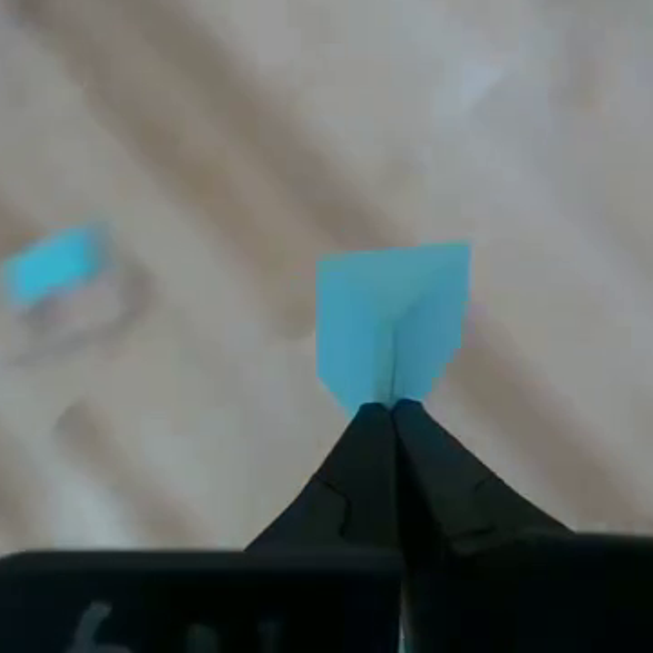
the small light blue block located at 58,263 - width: 0.03m
